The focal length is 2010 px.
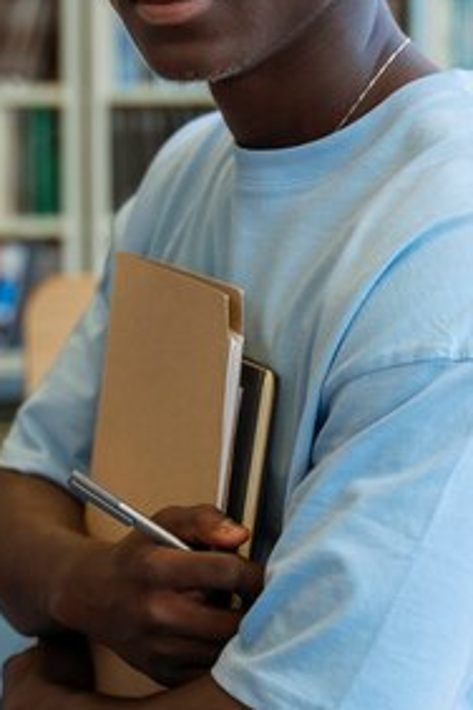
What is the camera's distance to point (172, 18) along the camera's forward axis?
3.72ft

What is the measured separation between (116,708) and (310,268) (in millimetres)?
272

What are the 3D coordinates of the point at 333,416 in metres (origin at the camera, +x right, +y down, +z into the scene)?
(0.05, 0.03, 1.06)

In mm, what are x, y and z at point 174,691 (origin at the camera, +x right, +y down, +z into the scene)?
(-32, 176, 1063)

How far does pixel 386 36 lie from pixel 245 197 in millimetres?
130

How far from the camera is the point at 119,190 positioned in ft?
14.8

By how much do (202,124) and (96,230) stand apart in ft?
9.94

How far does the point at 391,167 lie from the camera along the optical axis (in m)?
1.15

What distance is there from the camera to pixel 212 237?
1.30 meters

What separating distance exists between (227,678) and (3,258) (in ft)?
11.6

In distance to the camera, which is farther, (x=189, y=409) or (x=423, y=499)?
(x=189, y=409)

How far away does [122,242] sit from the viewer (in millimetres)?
1433

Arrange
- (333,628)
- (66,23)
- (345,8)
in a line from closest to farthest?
(333,628) < (345,8) < (66,23)

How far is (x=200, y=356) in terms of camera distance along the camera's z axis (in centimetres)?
117

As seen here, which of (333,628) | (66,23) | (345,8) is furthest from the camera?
(66,23)

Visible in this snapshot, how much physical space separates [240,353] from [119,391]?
21 centimetres

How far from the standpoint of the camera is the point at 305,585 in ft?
3.31

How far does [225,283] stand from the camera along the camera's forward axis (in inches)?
46.1

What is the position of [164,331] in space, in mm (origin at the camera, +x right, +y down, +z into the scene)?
(-44, -15, 1240)

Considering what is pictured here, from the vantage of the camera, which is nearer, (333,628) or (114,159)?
(333,628)

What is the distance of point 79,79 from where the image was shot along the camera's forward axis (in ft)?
14.5

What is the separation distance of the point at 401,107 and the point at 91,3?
3287mm
